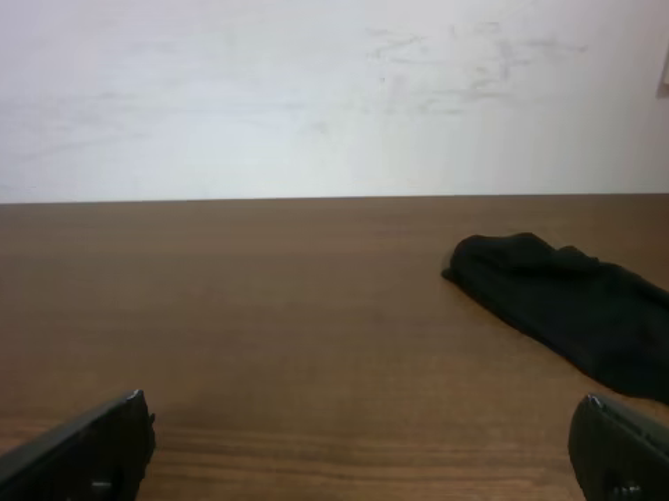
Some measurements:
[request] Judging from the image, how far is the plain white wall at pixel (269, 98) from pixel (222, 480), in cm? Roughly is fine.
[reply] 45 cm
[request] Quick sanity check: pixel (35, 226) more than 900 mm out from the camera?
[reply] Nope
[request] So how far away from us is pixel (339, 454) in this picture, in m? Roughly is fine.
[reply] 0.28 m
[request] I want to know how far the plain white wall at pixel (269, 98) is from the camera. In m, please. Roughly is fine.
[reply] 0.58 m
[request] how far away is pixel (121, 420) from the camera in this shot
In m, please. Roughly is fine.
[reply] 0.09 m
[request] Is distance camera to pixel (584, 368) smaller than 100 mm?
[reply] Nope
